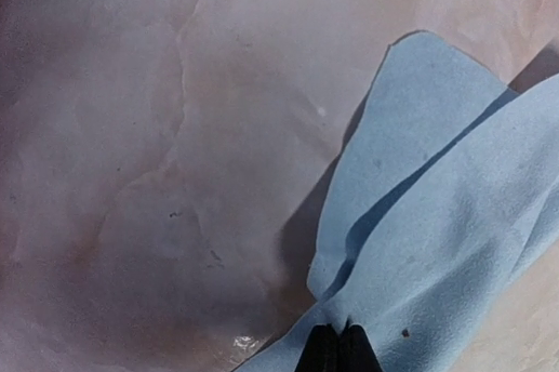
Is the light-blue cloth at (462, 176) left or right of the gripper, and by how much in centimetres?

right: 3.4 centimeters

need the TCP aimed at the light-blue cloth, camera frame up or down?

up

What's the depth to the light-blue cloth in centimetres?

~9.9 centimeters

